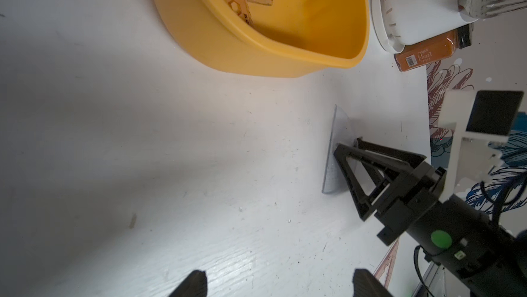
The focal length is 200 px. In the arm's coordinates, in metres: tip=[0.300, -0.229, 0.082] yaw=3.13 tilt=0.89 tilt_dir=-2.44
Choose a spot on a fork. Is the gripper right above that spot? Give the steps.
Fork: at (484, 5)
Going straight down, the gripper lands at: (215, 242)
Error right in the picture ≈ 0.279 m
Error up in the picture ≈ 0.241 m
Picture right, in the arm's axes = (cos(yaw), sin(yaw)) = (cos(3.13), sin(3.13)) = (-1.000, 0.012)
Picture up, in the arm's axes = (-sin(yaw), cos(yaw)) = (-0.012, -1.000)
Move = error right × picture right + error up × picture up = 0.279 × (-1.000, 0.012) + 0.241 × (-0.012, -1.000) = (-0.282, -0.238) m
Goal = tip + move = (0.300, -0.229) + (-0.282, -0.238) = (0.018, -0.467) m
Distance to move = √((-0.282)² + (-0.238)²) = 0.369 m
Lined up (within 0.02 m)? 0.369 ≥ 0.02, so no
